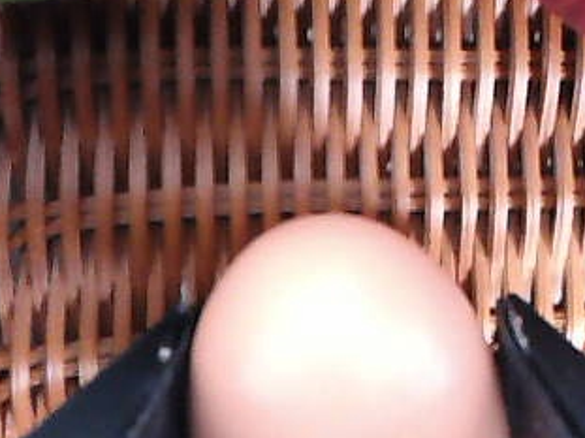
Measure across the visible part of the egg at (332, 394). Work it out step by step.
Physical span ~ 3.9 cm
Edges: (190, 394), (501, 394)
Apparent span = 501 - 190 = 311 px
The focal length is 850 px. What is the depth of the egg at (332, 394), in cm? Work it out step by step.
Distance from the camera = focal length * physical span / apparent span = 850 * 3.9 / 311 = 10.7 cm
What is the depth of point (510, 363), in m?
0.115
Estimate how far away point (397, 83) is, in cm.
13.6
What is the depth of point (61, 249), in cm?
13.5
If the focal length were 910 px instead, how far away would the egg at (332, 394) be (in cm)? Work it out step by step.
Distance from the camera = focal length * physical span / apparent span = 910 * 3.9 / 311 = 11.4 cm
